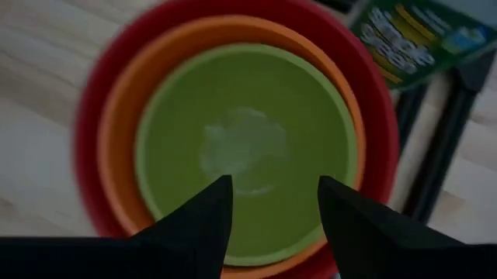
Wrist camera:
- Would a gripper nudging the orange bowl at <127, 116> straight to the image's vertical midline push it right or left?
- Right
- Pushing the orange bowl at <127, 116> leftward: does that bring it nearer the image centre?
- No
